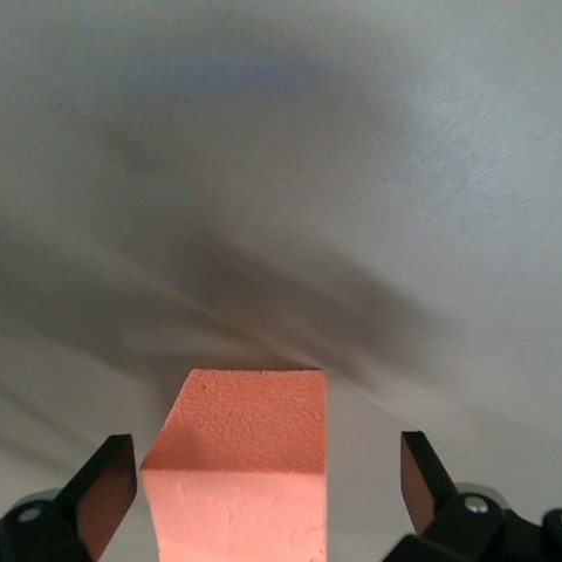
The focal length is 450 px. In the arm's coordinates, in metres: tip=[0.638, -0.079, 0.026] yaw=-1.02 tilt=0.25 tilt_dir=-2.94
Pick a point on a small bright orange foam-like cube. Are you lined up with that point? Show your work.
Small bright orange foam-like cube: at (232, 471)
Going straight down, the gripper lands at: (269, 447)
Error right in the picture ≈ -0.006 m
Error up in the picture ≈ 0.015 m (measured in the arm's xy plane; from this camera angle, the point appears below the landing spot)
Picture right, in the arm's axes = (cos(yaw), sin(yaw)) = (cos(-1.02), sin(-1.02)) = (0.523, -0.852)
Picture up, in the arm's axes = (-sin(yaw), cos(yaw)) = (0.852, 0.523)
Move = error right × picture right + error up × picture up = -0.006 × (0.523, -0.852) + 0.015 × (0.852, 0.523) = (0.010, 0.013) m
Target = tip + move = (0.638, -0.079) + (0.010, 0.013) = (0.648, -0.066) m
Distance to move = √(0.010² + 0.013²) = 0.016 m
Lined up (within 0.02 m)? 0.016 < 0.02, so yes
